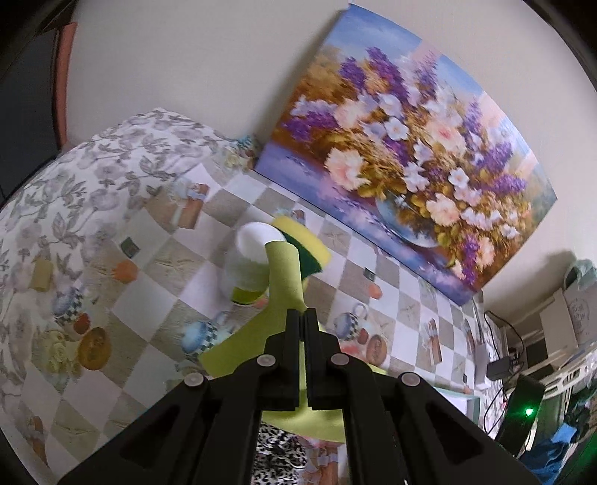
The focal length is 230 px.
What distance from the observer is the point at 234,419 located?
0.051 m

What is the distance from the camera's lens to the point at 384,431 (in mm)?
44

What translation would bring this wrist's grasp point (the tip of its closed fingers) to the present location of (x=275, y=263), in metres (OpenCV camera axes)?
(-0.015, -0.030, 0.026)

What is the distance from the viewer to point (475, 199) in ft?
1.104

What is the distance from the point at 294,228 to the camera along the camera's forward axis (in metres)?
0.245

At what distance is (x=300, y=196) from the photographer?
1.426ft

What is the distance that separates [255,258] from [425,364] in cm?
35.3

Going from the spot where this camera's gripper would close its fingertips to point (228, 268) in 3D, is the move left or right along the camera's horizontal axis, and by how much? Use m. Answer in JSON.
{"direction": "left", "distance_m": 0.070}

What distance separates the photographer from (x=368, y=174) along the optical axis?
1.240 ft

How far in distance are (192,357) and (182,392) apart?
0.189 metres

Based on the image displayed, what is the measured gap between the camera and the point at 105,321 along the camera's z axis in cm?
18.4

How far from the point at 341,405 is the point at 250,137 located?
50.7 centimetres

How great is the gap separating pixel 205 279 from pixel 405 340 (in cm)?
33.0

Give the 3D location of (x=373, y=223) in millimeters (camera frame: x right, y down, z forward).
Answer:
(148, -65, 426)

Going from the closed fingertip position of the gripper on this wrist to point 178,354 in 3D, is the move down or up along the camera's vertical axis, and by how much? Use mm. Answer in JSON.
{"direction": "down", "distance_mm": 73}

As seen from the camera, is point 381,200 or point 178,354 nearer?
point 178,354

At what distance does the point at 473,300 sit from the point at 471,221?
0.293m

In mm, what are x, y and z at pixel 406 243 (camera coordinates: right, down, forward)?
(221, -27, 429)

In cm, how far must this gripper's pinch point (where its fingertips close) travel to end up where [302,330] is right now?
2.2

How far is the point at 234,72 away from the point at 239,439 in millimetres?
568

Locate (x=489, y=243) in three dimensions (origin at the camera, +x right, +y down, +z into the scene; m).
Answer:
(0.420, -0.029, 0.369)

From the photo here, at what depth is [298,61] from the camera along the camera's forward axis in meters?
0.326

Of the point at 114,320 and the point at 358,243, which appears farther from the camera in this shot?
the point at 358,243

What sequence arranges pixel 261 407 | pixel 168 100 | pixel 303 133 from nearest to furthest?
pixel 261 407
pixel 303 133
pixel 168 100

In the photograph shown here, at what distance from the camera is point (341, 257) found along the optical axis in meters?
0.389

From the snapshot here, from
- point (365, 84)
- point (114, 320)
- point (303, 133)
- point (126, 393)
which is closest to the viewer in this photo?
point (126, 393)

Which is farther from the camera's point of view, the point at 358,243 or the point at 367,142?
the point at 358,243
